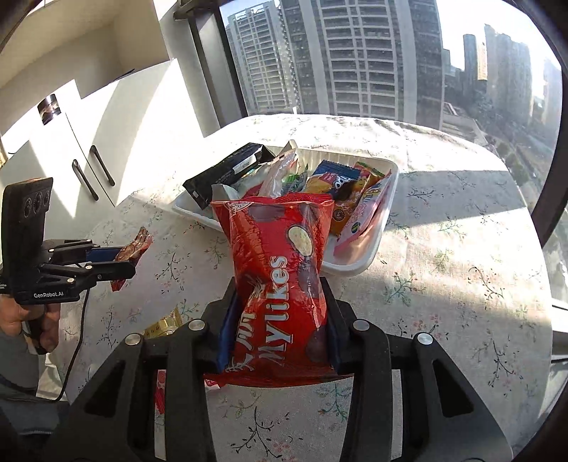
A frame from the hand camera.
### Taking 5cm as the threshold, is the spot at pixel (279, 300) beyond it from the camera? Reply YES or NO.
YES

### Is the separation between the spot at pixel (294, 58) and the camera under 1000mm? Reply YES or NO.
YES

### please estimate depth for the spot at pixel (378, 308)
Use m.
Around 0.165m

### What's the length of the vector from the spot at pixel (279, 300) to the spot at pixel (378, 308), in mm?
Around 127mm

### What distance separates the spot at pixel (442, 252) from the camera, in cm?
Around 18.2cm

